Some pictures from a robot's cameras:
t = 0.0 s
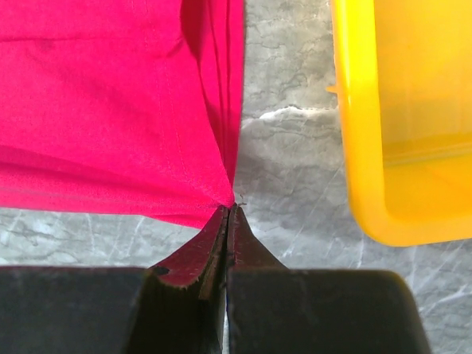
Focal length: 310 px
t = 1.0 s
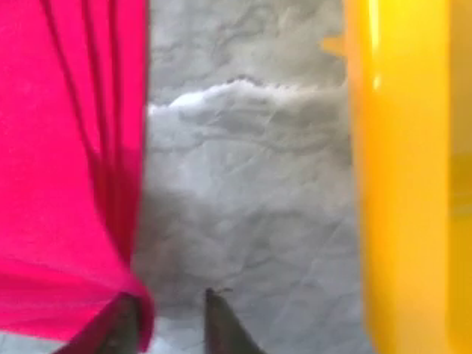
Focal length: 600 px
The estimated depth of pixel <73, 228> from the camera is 148 mm.
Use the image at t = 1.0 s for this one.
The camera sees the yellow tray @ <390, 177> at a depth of 90 mm.
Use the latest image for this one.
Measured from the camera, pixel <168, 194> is 154 mm away.
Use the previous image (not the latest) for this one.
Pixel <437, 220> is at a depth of 119 mm.
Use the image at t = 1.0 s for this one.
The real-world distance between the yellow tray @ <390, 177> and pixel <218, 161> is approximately 68 mm.
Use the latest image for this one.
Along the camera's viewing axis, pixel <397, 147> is 89 mm out.
